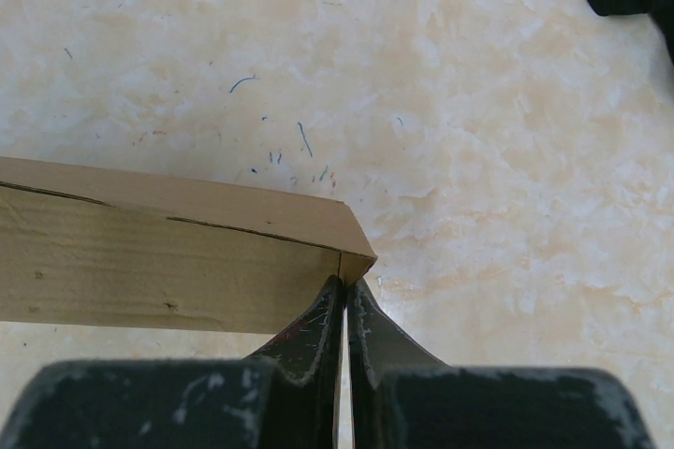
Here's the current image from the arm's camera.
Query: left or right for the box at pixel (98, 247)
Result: left
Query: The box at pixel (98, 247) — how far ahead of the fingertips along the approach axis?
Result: 9 millimeters
